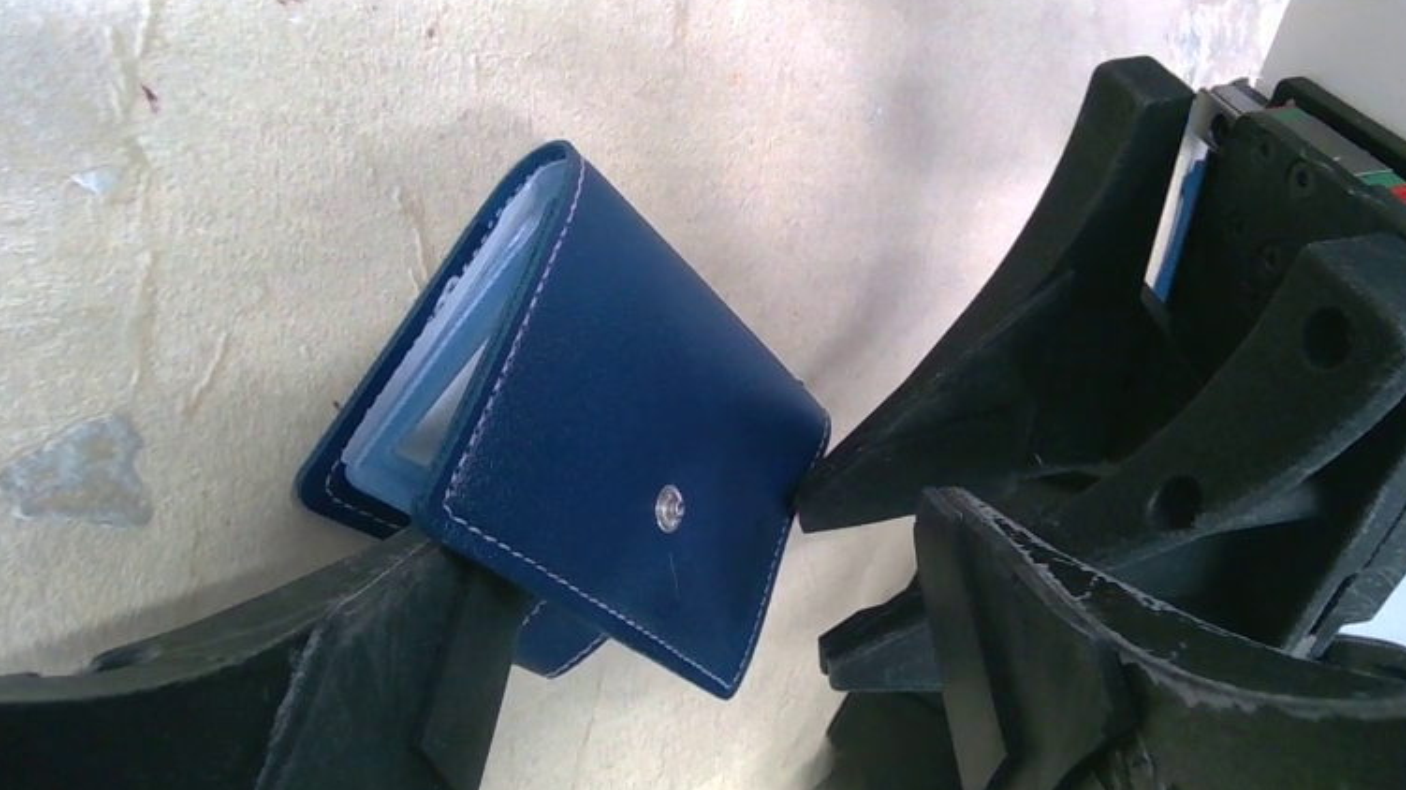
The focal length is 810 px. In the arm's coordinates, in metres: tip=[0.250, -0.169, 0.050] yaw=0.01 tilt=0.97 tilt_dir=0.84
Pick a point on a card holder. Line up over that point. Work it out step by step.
Card holder: pixel (577, 424)
Going straight down, the gripper lands at: (680, 482)
Offset right in the picture ≈ -0.027 m
Offset up in the picture ≈ 0.017 m
Picture right, in the arm's axes = (cos(yaw), sin(yaw)) = (cos(0.01), sin(0.01)) = (1.000, 0.010)
Picture up, in the arm's axes = (-sin(yaw), cos(yaw)) = (-0.010, 1.000)
Move = offset right × picture right + offset up × picture up = -0.027 × (1.000, 0.010) + 0.017 × (-0.010, 1.000) = (-0.027, 0.017) m
Goal = tip + move = (0.250, -0.169) + (-0.027, 0.017) = (0.223, -0.152) m
Length of the move = √((-0.027)² + 0.017²) = 0.032 m
Lined up before moving (within 0.02 m)? 0.032 ≥ 0.02, so no
